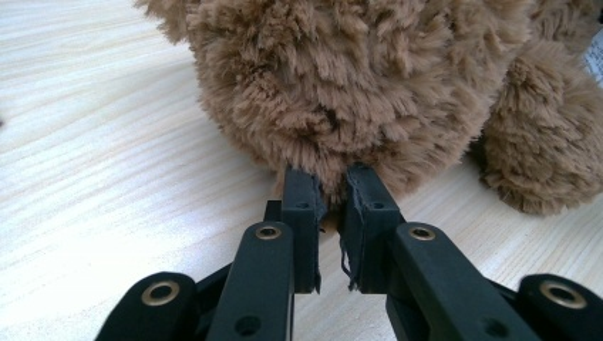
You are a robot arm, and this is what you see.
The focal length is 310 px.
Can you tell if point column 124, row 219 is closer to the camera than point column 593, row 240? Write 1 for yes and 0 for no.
1
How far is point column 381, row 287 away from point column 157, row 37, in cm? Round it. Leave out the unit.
23
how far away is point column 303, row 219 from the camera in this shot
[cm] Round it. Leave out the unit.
8
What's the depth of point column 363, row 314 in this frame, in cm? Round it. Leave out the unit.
13
